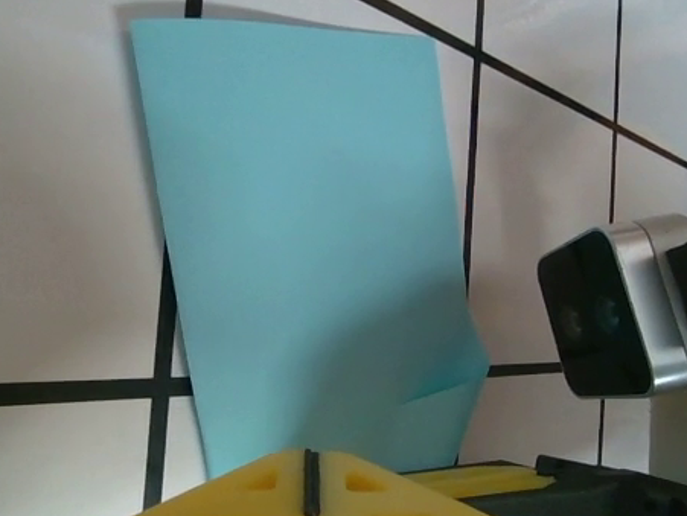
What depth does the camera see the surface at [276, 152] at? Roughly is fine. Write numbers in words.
Fourteen centimetres.
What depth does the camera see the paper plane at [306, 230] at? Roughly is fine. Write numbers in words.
Fifteen centimetres.
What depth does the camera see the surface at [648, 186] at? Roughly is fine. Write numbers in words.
Twenty-nine centimetres.
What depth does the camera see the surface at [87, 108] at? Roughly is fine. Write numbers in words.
Eleven centimetres.
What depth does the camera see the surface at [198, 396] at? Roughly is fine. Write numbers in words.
Thirteen centimetres.
